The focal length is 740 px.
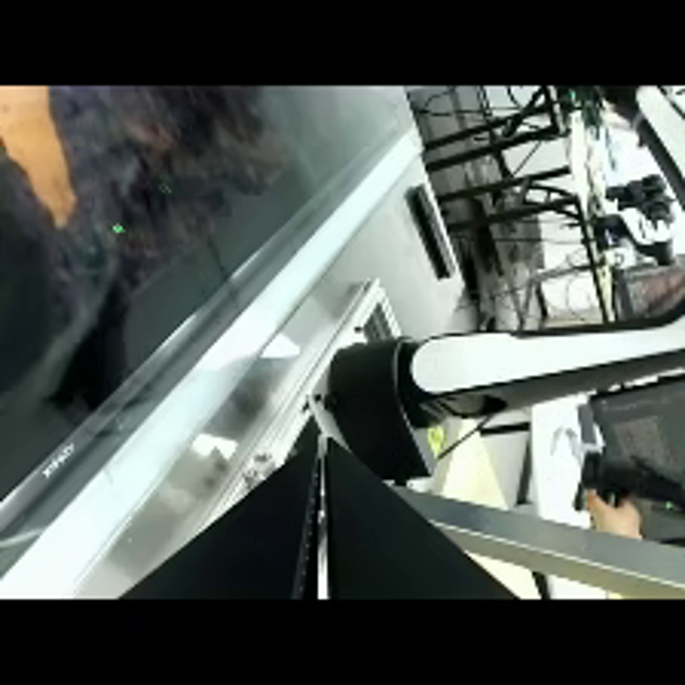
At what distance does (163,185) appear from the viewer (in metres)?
0.570

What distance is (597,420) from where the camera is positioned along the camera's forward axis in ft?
4.728

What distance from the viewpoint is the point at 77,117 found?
0.498 meters

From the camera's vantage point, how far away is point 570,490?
1.605 meters

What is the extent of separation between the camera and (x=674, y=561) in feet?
1.196

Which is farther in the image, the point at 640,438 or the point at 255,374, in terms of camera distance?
the point at 640,438

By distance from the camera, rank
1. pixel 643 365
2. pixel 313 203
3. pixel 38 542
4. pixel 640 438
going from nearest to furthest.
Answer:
1. pixel 38 542
2. pixel 643 365
3. pixel 313 203
4. pixel 640 438

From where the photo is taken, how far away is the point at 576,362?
1.889 ft

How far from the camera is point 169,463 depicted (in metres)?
0.516

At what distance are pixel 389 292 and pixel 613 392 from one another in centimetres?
67.1

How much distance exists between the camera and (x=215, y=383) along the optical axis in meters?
0.576

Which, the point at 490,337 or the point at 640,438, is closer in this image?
the point at 490,337

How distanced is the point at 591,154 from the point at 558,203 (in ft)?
0.983

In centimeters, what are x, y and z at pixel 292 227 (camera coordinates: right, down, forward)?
(-2.7, -12.7, 73.6)

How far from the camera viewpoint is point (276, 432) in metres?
0.620

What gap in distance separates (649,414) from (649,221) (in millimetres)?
1331

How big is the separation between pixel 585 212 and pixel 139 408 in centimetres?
230.9

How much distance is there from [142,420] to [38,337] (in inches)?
3.78

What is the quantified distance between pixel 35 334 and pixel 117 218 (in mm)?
117

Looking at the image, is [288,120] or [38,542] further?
[288,120]

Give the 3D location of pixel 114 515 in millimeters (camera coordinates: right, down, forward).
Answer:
(-129, 102, 463)

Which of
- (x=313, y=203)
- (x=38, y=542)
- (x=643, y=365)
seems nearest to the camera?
(x=38, y=542)

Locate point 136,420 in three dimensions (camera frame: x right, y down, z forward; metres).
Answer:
(-0.126, 0.046, 0.506)
